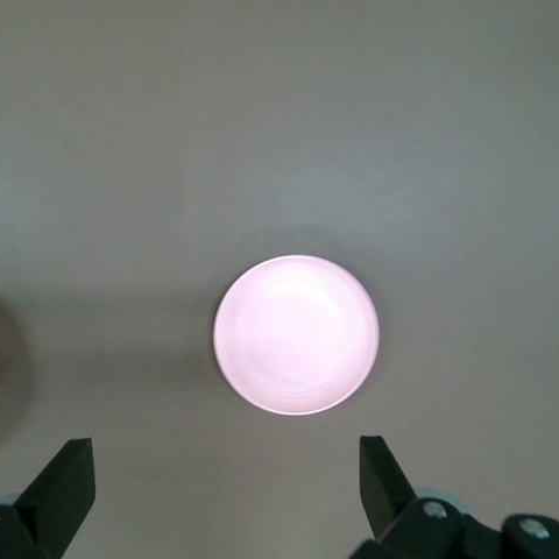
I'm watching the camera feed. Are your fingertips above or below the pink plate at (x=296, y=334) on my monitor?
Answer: Below
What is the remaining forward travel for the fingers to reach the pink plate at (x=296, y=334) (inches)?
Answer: 15.7 inches
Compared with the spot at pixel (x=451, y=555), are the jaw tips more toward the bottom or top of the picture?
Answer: Top
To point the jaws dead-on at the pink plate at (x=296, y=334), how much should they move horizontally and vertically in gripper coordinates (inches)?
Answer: Right: 2.5 inches and down: 2.1 inches
